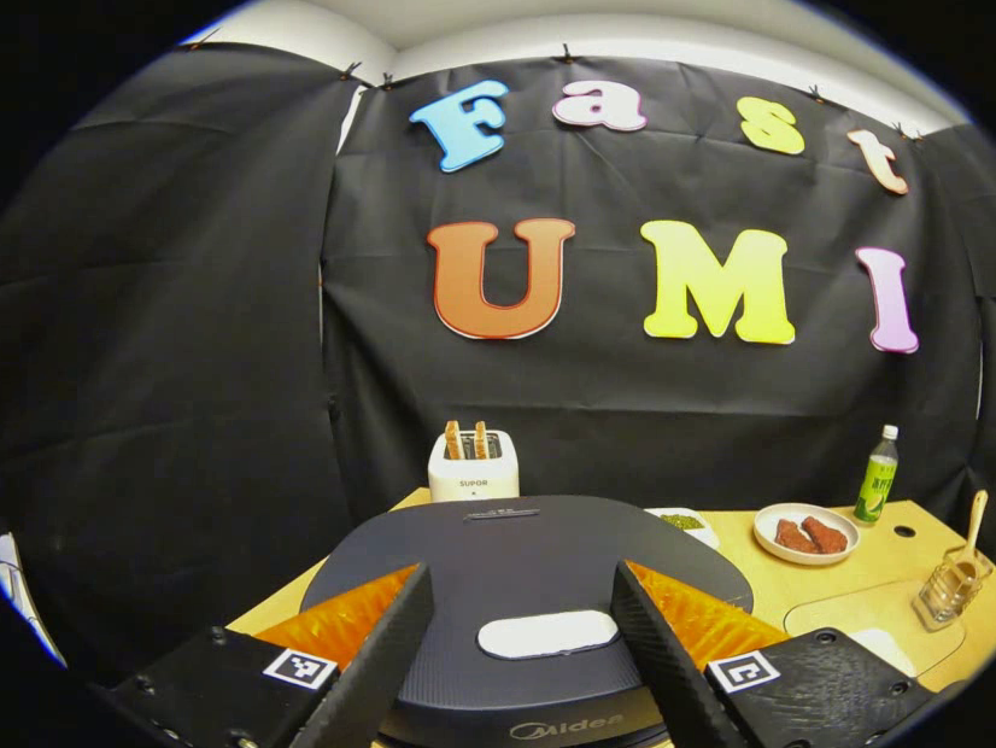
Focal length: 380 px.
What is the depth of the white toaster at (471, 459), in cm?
53.5
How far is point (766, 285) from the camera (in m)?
0.676
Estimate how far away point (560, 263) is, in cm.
74.0
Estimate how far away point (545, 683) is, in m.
0.103
